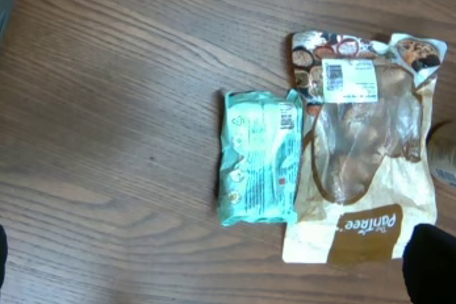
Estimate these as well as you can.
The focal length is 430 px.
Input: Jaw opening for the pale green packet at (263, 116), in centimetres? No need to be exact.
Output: 7
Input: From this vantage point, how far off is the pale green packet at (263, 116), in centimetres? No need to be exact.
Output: 38
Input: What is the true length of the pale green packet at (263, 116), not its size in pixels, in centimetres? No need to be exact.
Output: 11
